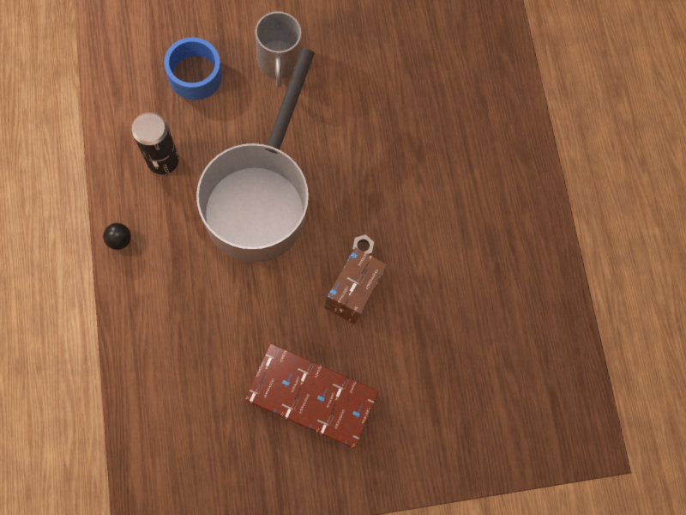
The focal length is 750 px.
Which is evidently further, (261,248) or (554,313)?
(554,313)

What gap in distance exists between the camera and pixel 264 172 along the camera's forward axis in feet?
4.133

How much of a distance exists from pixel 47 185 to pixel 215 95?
0.793 metres

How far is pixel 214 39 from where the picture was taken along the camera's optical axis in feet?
4.321

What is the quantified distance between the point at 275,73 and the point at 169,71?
0.582 feet

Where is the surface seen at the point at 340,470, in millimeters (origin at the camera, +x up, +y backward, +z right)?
(-327, -1156, -3)

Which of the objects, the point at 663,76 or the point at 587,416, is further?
the point at 663,76

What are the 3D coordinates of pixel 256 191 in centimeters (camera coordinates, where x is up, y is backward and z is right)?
(10.9, -125.1, -14.3)

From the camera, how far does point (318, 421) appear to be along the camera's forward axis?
3.723 feet

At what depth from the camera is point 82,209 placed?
6.150 feet

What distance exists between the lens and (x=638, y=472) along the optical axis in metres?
1.821

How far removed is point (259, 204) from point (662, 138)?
4.288ft

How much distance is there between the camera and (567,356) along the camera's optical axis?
1227mm

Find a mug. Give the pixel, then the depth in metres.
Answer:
[278, 38], 1.314 metres

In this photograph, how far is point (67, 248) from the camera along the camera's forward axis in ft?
6.061

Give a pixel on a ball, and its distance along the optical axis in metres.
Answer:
(117, 236), 1.176 metres

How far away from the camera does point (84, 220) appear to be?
1868 mm

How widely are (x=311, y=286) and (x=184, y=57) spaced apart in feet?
1.499

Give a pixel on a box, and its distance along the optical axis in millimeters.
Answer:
[354, 285], 1128 millimeters

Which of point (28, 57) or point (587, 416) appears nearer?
point (587, 416)
